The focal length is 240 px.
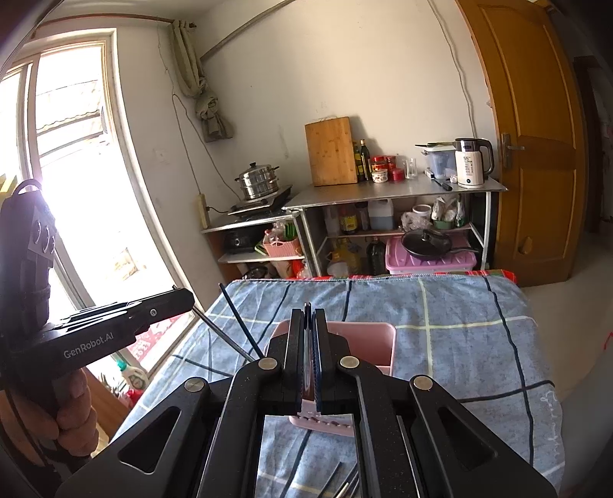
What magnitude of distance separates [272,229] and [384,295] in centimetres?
108.7

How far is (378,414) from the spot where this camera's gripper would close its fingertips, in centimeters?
7.9

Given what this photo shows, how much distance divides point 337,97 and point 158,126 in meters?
1.17

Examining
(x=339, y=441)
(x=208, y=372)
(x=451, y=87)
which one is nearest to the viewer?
(x=339, y=441)

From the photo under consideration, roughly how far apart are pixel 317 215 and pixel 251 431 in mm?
1481

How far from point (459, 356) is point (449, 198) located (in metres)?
1.20

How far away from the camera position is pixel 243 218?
4.640 ft

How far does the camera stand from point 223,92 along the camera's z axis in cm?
141.2

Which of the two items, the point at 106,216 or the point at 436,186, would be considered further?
the point at 106,216

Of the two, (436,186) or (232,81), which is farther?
(232,81)

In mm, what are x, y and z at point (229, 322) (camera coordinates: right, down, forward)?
(-186, 160, 548)

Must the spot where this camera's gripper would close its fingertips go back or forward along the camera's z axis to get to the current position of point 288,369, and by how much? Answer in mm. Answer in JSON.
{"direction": "back", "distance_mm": 52}

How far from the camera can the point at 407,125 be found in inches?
47.62

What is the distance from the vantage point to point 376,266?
1611mm

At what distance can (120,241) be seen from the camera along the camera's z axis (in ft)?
9.87

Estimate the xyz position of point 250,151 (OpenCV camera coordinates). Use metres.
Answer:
(-0.415, -0.803, 1.631)

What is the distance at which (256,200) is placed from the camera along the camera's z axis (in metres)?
1.39

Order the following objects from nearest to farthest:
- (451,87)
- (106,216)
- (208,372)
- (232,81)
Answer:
(208,372) < (451,87) < (232,81) < (106,216)

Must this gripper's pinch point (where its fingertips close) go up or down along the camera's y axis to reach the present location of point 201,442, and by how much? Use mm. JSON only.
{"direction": "down", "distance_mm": 19}

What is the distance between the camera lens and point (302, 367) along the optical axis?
8.0 cm

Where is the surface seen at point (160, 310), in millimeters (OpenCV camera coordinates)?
(-102, 37, 141)

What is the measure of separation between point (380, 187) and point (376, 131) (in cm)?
41.5

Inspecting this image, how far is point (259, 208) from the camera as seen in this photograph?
133.4cm

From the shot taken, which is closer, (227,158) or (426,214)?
(426,214)

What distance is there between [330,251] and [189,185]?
1.07 m

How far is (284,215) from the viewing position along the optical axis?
4.181ft

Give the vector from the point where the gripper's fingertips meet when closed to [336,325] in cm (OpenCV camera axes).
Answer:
(3.7, 4.7, 15.1)
